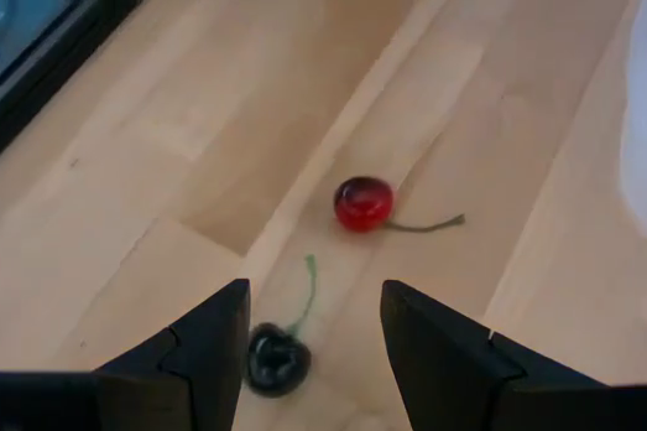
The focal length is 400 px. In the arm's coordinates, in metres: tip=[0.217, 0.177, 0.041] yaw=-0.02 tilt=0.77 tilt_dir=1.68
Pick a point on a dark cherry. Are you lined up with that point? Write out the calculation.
Dark cherry: at (278, 361)
Spot straight below the gripper: (323, 320)
Offset right in the image ≈ -0.015 m
Offset up in the image ≈ -0.013 m
Image right, in the arm's axes = (cos(yaw), sin(yaw)) = (cos(-0.02), sin(-0.02)) = (1.000, -0.020)
Image up, in the arm's axes = (-sin(yaw), cos(yaw)) = (0.020, 1.000)
Move = offset right × image right + offset up × image up = -0.015 × (1.000, -0.020) + (-0.013) × (0.020, 1.000) = (-0.015, -0.013) m
Target = tip + move = (0.217, 0.177) + (-0.015, -0.013) = (0.202, 0.164) m
Distance to move = √((-0.015)² + (-0.013)²) = 0.01985 m
Lined up (within 0.02 m)? 0.01985 < 0.02, so yes
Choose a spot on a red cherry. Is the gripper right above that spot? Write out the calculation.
Red cherry: at (364, 201)
Spot straight below the gripper: (323, 320)
Offset right in the image ≈ 0.018 m
Offset up in the image ≈ 0.044 m
Image right, in the arm's axes = (cos(yaw), sin(yaw)) = (cos(-0.02), sin(-0.02)) = (1.000, -0.020)
Image up, in the arm's axes = (-sin(yaw), cos(yaw)) = (0.020, 1.000)
Move = offset right × image right + offset up × image up = 0.018 × (1.000, -0.020) + 0.044 × (0.020, 1.000) = (0.019, 0.044) m
Target = tip + move = (0.217, 0.177) + (0.019, 0.044) = (0.236, 0.221) m
Distance to move = √(0.019² + 0.044²) = 0.048 m
Lined up (within 0.02 m)? 0.048 ≥ 0.02, so no
